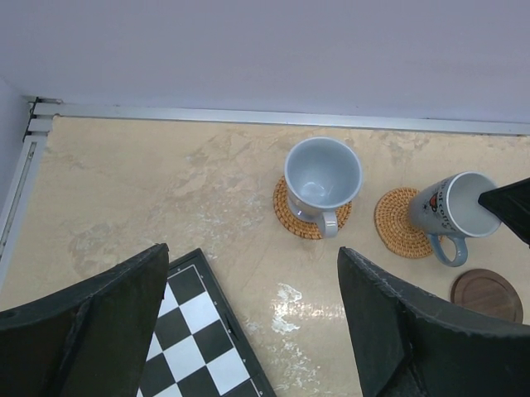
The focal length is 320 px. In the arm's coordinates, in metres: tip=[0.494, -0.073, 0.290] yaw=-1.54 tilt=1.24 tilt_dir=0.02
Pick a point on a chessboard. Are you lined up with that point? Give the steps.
Chessboard: pixel (201, 356)
Where the gripper would land if it went straight down: (255, 306)
Offset right in the image ≈ -0.059 m
Offset up in the image ≈ -0.055 m
Image right, in the arm's axes = (cos(yaw), sin(yaw)) = (cos(-1.54), sin(-1.54)) = (0.031, -1.000)
Image up, in the arm's axes = (-sin(yaw), cos(yaw)) = (1.000, 0.031)
Move = offset right × image right + offset up × image up = -0.059 × (0.031, -1.000) + (-0.055) × (1.000, 0.031) = (-0.057, 0.057) m
Goal = tip + move = (0.494, -0.073) + (-0.057, 0.057) = (0.437, -0.016) m
Length of the move = √((-0.057)² + 0.057²) = 0.081 m
Lined up (within 0.02 m)? 0.081 ≥ 0.02, so no
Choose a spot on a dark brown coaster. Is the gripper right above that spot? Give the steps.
Dark brown coaster: pixel (479, 289)
Where the gripper would land if it went straight down: (255, 306)
Offset right in the image ≈ 0.287 m
Offset up in the image ≈ 0.018 m
Image right, in the arm's axes = (cos(yaw), sin(yaw)) = (cos(-1.54), sin(-1.54)) = (0.031, -1.000)
Image up, in the arm's axes = (-sin(yaw), cos(yaw)) = (1.000, 0.031)
Move = offset right × image right + offset up × image up = 0.287 × (0.031, -1.000) + 0.018 × (1.000, 0.031) = (0.027, -0.286) m
Goal = tip + move = (0.494, -0.073) + (0.027, -0.286) = (0.521, -0.359) m
Length of the move = √(0.027² + (-0.286)²) = 0.287 m
Lined up (within 0.02 m)? 0.287 ≥ 0.02, so no
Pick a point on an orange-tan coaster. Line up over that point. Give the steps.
Orange-tan coaster: pixel (403, 239)
Where the gripper would land if it went straight down: (255, 306)
Offset right in the image ≈ 0.198 m
Offset up in the image ≈ 0.084 m
Image right, in the arm's axes = (cos(yaw), sin(yaw)) = (cos(-1.54), sin(-1.54)) = (0.031, -1.000)
Image up, in the arm's axes = (-sin(yaw), cos(yaw)) = (1.000, 0.031)
Move = offset right × image right + offset up × image up = 0.198 × (0.031, -1.000) + 0.084 × (1.000, 0.031) = (0.090, -0.195) m
Goal = tip + move = (0.494, -0.073) + (0.090, -0.195) = (0.584, -0.268) m
Length of the move = √(0.090² + (-0.195)²) = 0.215 m
Lined up before the move (within 0.02 m)? 0.215 ≥ 0.02, so no
